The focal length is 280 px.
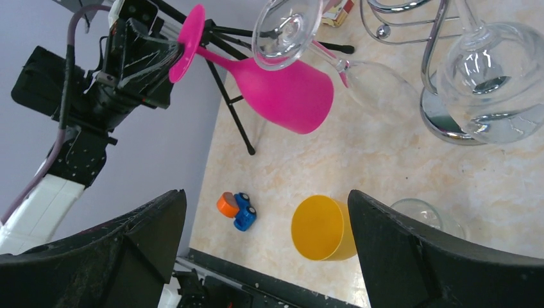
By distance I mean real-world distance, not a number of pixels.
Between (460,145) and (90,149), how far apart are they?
523 millimetres

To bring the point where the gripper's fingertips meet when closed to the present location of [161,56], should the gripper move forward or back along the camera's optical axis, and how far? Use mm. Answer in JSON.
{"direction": "forward", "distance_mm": 131}

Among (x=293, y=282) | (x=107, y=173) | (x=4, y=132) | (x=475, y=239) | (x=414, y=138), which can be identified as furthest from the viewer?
(x=107, y=173)

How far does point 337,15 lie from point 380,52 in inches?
6.57

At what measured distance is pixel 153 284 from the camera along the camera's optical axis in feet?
0.349

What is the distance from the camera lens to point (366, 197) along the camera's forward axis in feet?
0.408

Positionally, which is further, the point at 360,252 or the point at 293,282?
the point at 293,282

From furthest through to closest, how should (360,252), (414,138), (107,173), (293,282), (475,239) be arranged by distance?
(107,173), (293,282), (414,138), (475,239), (360,252)

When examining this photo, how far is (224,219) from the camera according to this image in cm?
78.1

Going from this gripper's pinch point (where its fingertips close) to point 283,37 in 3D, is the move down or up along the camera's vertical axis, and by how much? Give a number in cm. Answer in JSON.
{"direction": "up", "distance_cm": 11.2}

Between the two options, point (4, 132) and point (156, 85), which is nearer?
point (156, 85)

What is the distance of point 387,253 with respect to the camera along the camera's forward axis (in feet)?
0.320

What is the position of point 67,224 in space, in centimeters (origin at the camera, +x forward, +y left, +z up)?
(72.4, 54.0, -18.0)

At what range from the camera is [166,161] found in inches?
36.01

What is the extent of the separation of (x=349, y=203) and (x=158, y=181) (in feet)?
2.795

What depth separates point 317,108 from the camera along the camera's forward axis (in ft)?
1.049

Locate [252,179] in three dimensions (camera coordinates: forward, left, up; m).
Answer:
(0.742, 0.053, -0.064)

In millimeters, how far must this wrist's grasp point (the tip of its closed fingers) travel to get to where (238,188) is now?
637

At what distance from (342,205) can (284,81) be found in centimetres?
16.6

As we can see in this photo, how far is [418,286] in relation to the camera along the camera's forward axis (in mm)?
77

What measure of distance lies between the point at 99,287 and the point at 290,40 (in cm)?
19.3

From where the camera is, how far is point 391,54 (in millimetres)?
538

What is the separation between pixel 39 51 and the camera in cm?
32.5

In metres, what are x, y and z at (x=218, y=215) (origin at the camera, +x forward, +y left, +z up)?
(0.808, 0.157, -0.173)

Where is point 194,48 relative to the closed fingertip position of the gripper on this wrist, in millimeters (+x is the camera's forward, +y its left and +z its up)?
(83, 62, 111)

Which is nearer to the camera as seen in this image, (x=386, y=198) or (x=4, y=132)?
(x=386, y=198)

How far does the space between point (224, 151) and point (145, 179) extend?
260 mm
